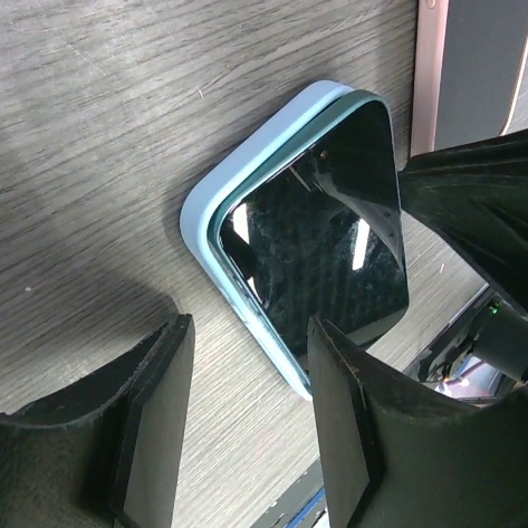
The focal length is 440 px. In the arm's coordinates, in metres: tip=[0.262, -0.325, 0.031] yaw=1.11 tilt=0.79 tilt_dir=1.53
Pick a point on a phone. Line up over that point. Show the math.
Phone: pixel (330, 234)
Where the gripper would land: (233, 312)
Gap right in the image ~ 0.039 m
Gap up in the image ~ 0.020 m
Image right, in the arm's axes = (cos(yaw), sin(yaw)) = (cos(1.11), sin(1.11)) = (0.445, 0.896)
Image up, in the arm's axes = (-sin(yaw), cos(yaw)) = (-0.896, 0.445)
Move = gap right * image right + gap up * image up = 0.039 * (0.445, 0.896) + 0.020 * (-0.896, 0.445) = (-0.001, 0.044) m
New position = tip + move = (0.262, -0.325) + (-0.001, 0.044) = (0.261, -0.281) m
Distance to move = sqrt((-0.001)**2 + 0.044**2) = 0.044 m
Lined up already (within 0.02 m)? 0.044 >= 0.02, so no
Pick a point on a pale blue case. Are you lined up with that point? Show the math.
Pale blue case: pixel (208, 218)
Where the gripper would land: (233, 312)
Gap right in the image ~ -0.011 m
Gap up in the image ~ 0.042 m
Image right, in the arm's axes = (cos(yaw), sin(yaw)) = (cos(1.11), sin(1.11)) = (0.445, 0.896)
Image up, in the arm's axes = (-sin(yaw), cos(yaw)) = (-0.896, 0.445)
Move = gap right * image right + gap up * image up = -0.011 * (0.445, 0.896) + 0.042 * (-0.896, 0.445) = (-0.043, 0.009) m
New position = tip + move = (0.262, -0.325) + (-0.043, 0.009) = (0.219, -0.316) m
Distance to move = sqrt((-0.043)**2 + 0.009**2) = 0.044 m
Lined up (within 0.02 m)? 0.044 >= 0.02, so no
